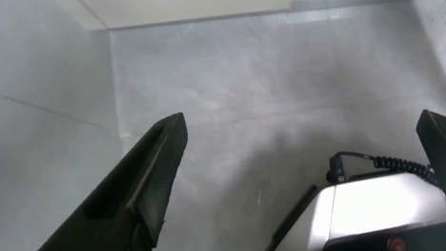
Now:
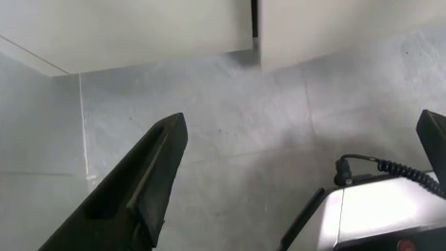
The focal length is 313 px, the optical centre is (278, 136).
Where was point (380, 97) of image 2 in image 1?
[406, 64]
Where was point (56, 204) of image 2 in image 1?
[96, 156]
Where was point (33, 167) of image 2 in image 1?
[77, 116]
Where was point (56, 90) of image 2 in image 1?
[94, 43]
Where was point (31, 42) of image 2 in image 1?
out of view
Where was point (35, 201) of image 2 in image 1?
[79, 149]
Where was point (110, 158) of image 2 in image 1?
[142, 117]
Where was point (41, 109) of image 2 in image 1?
[82, 60]
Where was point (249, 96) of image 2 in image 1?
[279, 60]
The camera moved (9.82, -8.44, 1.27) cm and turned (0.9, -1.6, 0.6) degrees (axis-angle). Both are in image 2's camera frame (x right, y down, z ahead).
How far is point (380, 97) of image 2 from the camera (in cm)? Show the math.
Match in image 1: (406, 64)
Lens distortion: small
With the camera's turn undone = (406, 64) rotated by (-0.9, 1.6, -0.6) degrees = (415, 67)
Shift in x = 415 − 380 = 35 px
Pixels from centre = 415 − 278 = 137 px
Depth = (focal length × move right − pixels from centre × move ahead) / shift = (313 × 9.82 − 137 × 1.27) / 35 = (3073.66 − 173.99) / 35 = 2899.67 / 35 = 82.8 cm
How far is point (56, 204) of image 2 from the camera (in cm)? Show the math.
Match in image 1: (96, 156)
Lens distortion: small
With the camera's turn undone = (96, 156) rotated by (-0.9, 1.6, -0.6) degrees = (108, 162)
Shift in x = 108 − 56 = 52 px
Pixels from centre = 108 − 278 = -170 px
Depth = (focal length × move right − pixels from centre × move ahead) / shift = (313 × 9.82 − (-170) × 1.27) / 52 = (3073.66 − (-215.9)) / 52 = 3289.56 / 52 = 63.3 cm
